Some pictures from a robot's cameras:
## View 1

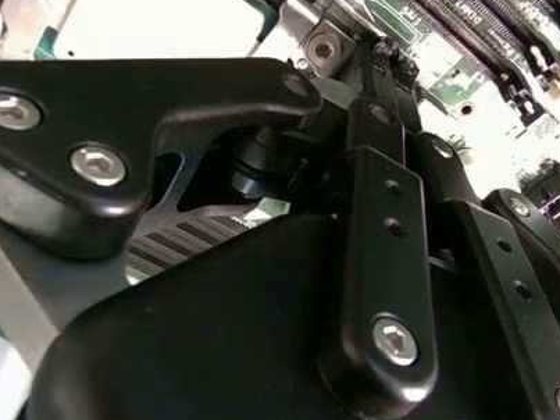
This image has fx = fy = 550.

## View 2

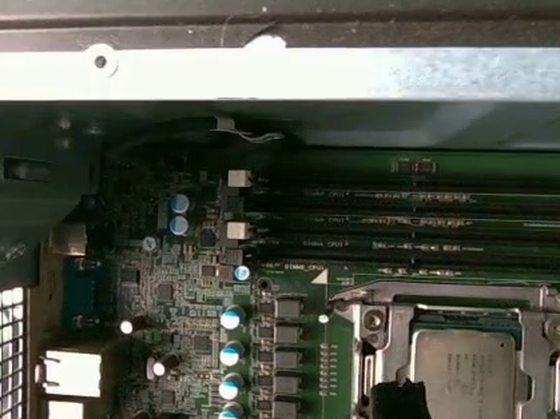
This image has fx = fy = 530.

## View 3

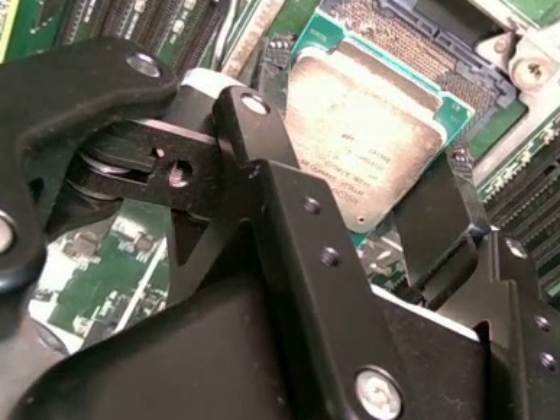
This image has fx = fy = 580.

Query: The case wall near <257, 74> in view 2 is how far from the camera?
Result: ~70 mm.
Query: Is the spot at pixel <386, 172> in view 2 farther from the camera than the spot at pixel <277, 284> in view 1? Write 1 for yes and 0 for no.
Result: 1
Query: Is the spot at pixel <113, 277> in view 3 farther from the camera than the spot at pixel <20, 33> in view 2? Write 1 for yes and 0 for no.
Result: 1
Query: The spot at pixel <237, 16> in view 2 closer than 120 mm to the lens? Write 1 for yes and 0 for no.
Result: 1
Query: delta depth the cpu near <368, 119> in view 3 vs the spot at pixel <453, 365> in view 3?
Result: ~56 mm.
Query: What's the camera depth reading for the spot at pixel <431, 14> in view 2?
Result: ~66 mm.
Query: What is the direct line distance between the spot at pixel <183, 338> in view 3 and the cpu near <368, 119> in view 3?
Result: ~90 mm.
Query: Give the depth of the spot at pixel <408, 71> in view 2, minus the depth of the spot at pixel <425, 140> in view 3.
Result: -78 mm.
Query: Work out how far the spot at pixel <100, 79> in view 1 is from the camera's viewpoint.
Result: ~94 mm.
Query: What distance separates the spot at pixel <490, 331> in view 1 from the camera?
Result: ~84 mm.
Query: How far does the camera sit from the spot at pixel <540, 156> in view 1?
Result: ~161 mm.
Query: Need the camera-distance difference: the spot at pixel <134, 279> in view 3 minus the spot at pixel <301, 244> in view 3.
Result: ~119 mm.
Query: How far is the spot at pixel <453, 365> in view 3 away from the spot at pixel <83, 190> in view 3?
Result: ~73 mm.
